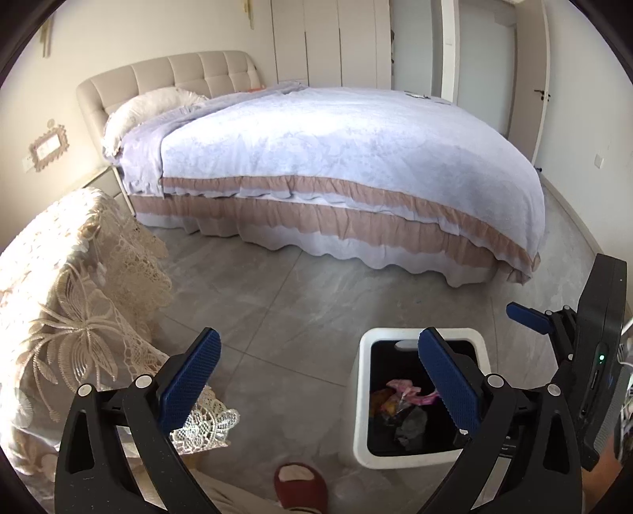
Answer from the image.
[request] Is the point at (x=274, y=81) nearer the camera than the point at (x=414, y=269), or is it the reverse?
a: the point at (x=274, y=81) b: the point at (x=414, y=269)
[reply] b
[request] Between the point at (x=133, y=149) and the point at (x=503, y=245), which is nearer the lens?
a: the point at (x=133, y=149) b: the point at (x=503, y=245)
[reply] b
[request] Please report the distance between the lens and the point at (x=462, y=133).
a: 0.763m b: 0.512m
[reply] b
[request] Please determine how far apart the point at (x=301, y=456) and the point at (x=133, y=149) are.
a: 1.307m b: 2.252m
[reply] a
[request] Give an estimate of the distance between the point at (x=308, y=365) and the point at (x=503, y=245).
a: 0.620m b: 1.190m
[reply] a
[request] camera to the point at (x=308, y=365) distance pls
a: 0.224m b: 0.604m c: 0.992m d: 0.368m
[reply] b
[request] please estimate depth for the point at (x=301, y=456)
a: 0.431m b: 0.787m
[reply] a
